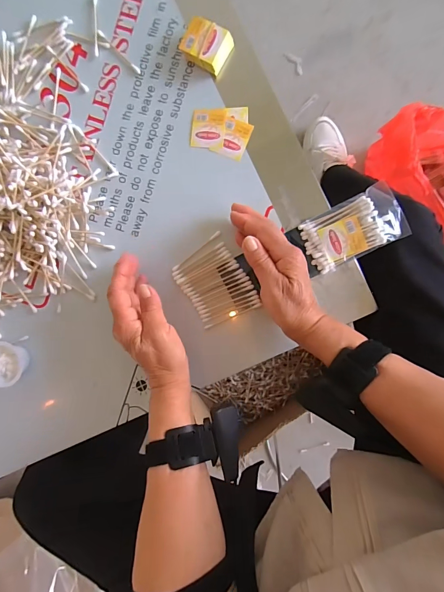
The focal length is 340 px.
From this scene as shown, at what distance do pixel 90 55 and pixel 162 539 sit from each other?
20.62 inches

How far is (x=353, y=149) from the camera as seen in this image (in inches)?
30.89

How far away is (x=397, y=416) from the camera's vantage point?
0.897ft

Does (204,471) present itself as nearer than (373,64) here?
Yes

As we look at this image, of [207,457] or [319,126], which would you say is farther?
[319,126]

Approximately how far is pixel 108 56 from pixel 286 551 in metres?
0.560

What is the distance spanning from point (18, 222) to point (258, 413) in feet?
2.125

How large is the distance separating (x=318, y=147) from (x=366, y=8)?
36.0cm

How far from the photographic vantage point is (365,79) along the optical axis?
81.3 cm

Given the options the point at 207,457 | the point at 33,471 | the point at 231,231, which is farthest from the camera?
the point at 33,471

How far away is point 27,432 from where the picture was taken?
44.2 centimetres

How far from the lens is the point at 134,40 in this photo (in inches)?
15.83

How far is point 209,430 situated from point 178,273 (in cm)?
17.9

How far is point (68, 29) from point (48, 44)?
1.20 inches

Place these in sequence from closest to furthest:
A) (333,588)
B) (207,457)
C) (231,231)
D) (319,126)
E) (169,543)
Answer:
(333,588)
(169,543)
(207,457)
(231,231)
(319,126)

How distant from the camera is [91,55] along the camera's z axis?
16.00 inches

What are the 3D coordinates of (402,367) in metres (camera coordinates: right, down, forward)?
(0.152, 0.060, 0.283)

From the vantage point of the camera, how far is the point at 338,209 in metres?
0.373

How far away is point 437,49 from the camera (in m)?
0.801

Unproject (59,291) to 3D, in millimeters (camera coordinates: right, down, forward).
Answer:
(-202, -5, 418)

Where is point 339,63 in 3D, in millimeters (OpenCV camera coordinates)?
(278, -552, 795)

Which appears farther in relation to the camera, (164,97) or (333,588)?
(164,97)

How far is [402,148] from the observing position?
58.3cm
